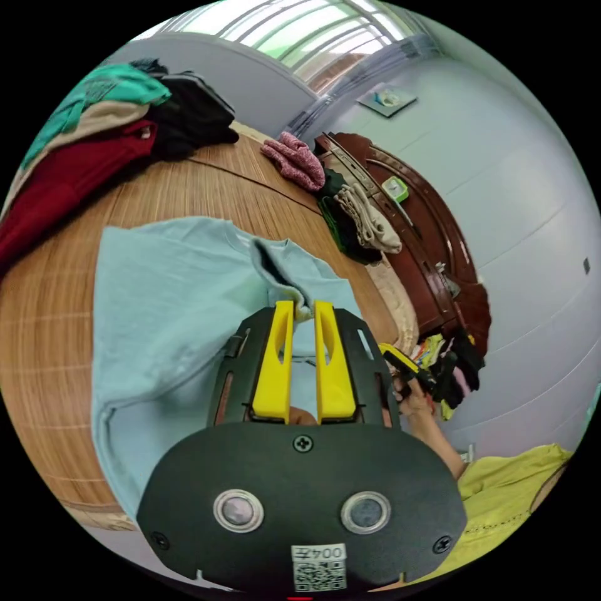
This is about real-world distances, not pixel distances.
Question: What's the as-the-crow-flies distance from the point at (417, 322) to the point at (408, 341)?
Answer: Just about 0.208 m.

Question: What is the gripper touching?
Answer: The gripper is touching a light blue garment.

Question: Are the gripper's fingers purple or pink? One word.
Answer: Yellow

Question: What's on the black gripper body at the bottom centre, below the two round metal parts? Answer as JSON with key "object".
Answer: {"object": "QR code label"}

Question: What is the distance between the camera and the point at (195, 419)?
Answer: 0.203 m.

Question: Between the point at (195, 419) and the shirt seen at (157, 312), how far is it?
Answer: Just about 0.179 m.

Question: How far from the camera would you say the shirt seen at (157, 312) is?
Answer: Roughly 0.232 m.

